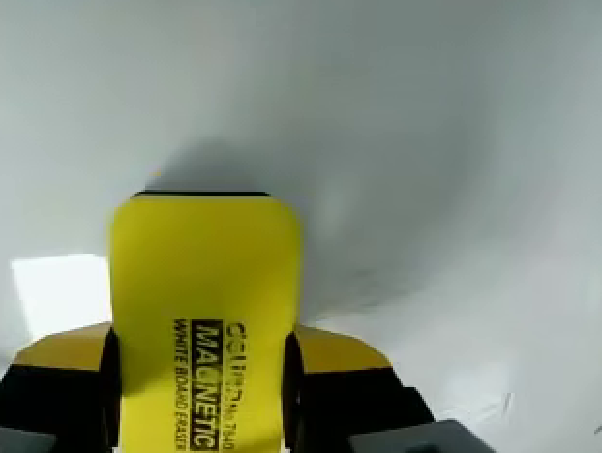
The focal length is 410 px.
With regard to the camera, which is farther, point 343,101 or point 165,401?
point 343,101

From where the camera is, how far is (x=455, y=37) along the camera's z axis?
136mm

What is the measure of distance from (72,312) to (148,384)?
5.4cm

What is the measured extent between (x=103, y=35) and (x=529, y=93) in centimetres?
16.8

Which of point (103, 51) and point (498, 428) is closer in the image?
point (103, 51)

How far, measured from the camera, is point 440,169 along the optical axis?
0.470 feet

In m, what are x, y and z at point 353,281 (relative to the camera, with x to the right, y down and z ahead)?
(0.019, 0.020, 0.144)

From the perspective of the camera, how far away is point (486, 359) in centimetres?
16.6

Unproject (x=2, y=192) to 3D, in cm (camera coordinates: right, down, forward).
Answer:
(-10.3, -0.8, 11.5)

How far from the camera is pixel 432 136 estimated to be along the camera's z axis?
0.461ft

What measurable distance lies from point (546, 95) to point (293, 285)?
0.14m

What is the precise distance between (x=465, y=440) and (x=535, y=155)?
0.13m

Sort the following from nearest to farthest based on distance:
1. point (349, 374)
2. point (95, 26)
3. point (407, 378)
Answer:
point (349, 374) → point (95, 26) → point (407, 378)

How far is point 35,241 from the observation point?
0.12 meters

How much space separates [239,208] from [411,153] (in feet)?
0.24

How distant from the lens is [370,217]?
14.1 cm

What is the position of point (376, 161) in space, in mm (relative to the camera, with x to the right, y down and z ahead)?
(26, -21, 138)

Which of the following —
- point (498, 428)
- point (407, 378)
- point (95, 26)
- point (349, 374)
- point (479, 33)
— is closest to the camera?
point (349, 374)

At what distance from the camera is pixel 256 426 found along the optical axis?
0.339 feet

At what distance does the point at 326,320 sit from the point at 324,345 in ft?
0.15

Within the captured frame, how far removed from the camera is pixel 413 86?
13.6 cm

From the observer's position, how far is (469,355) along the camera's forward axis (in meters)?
0.16
